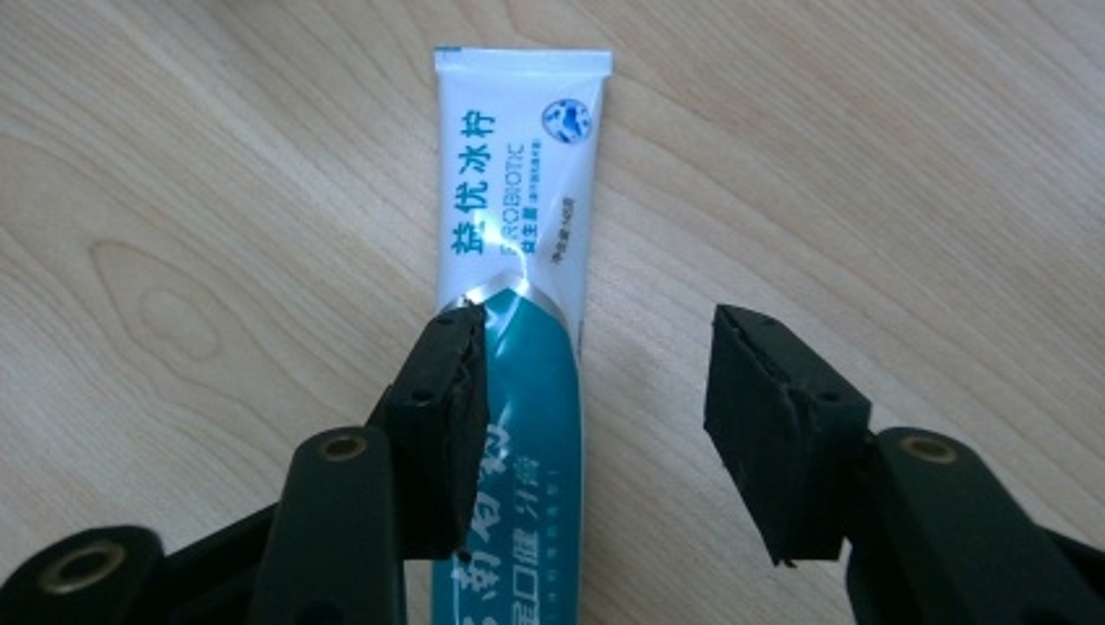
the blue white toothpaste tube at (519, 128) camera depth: 0.138 meters.
